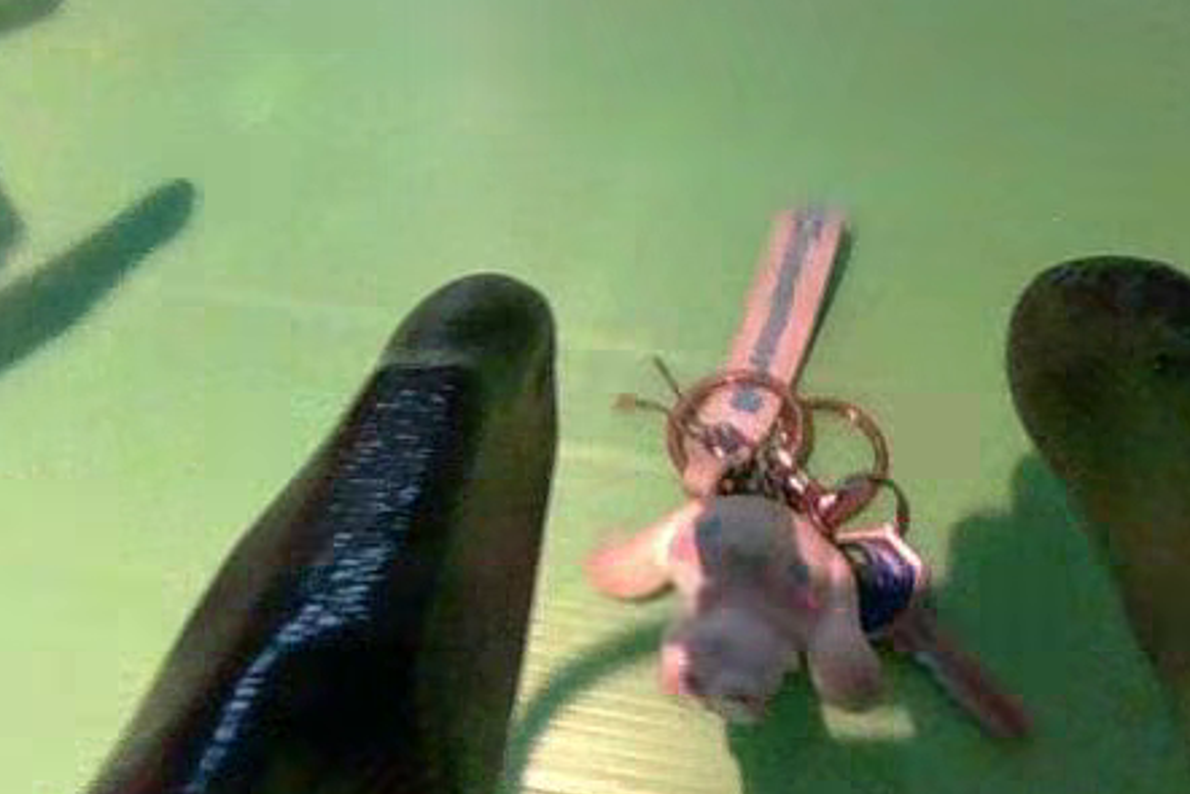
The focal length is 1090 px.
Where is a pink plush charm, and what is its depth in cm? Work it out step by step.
Location: (760, 580)
Opposite edges: (663, 665), (849, 566)
Apparent size = sqrt((849 - 663)^2 + (665 - 566)^2) = 211 px
True size ≈ 3.7 cm
Depth = focal length * true size / apparent size = 1090 * 3.7 / 211 = 19.1 cm
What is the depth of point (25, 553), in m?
0.215
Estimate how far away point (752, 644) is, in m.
0.179
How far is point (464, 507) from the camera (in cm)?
6.7
